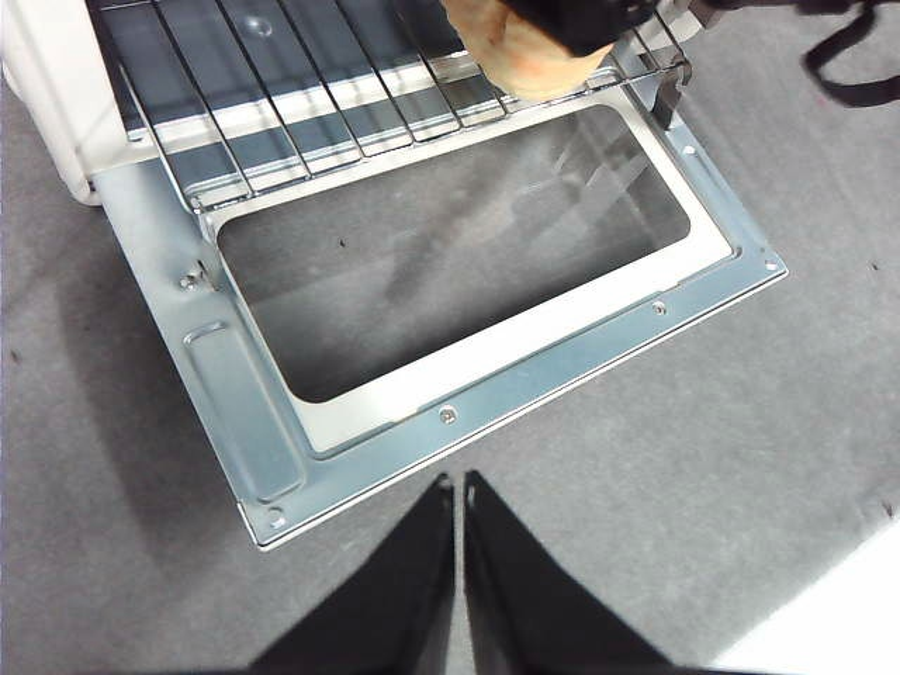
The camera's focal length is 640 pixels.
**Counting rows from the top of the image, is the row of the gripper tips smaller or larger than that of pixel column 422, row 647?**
smaller

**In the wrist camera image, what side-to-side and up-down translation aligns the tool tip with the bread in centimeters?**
2.4 cm right, 8.7 cm up

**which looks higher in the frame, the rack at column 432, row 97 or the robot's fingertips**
the rack at column 432, row 97

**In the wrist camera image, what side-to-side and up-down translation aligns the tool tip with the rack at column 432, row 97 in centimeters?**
1.4 cm left, 7.3 cm up

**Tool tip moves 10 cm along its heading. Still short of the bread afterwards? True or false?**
true

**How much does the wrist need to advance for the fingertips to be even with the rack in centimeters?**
22.8 cm

